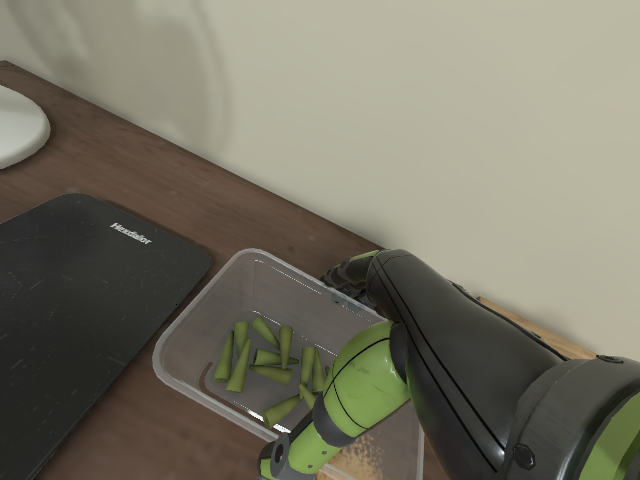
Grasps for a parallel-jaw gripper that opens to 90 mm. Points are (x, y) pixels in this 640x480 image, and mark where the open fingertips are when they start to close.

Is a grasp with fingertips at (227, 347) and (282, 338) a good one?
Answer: No

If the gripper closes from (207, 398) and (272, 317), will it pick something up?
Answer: Yes

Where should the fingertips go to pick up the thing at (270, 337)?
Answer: [[241, 410], [262, 311]]

